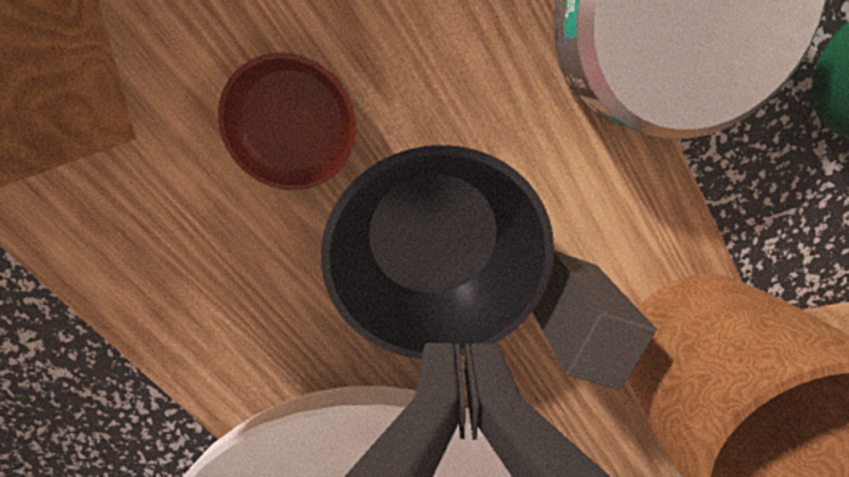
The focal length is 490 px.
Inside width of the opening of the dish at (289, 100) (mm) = 48
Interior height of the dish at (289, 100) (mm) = 9
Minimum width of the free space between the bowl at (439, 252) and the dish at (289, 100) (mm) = 12
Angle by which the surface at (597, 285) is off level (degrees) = 90
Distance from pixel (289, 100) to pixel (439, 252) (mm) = 89
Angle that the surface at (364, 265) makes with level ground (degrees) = 56
